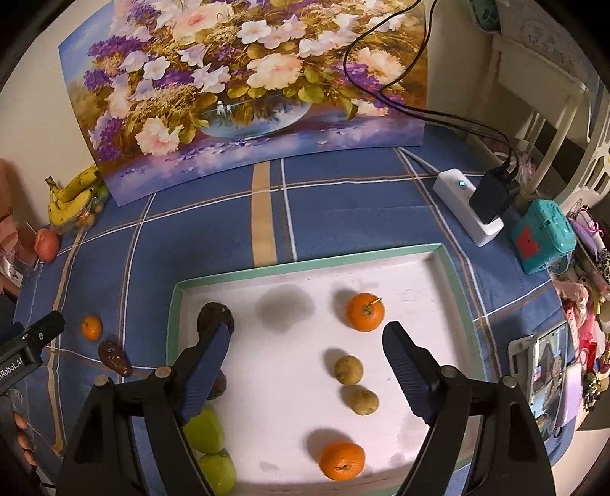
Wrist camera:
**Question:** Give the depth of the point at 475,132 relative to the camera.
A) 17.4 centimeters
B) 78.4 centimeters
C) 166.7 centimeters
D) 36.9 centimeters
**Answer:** D) 36.9 centimeters

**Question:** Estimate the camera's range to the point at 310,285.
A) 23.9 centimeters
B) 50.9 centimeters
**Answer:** A) 23.9 centimeters

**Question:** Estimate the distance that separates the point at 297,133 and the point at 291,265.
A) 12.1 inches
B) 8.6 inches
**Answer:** B) 8.6 inches

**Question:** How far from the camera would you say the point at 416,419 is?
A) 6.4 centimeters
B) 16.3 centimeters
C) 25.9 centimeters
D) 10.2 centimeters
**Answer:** B) 16.3 centimeters

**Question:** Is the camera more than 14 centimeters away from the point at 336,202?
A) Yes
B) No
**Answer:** A) Yes

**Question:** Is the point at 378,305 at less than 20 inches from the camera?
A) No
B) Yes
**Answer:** B) Yes

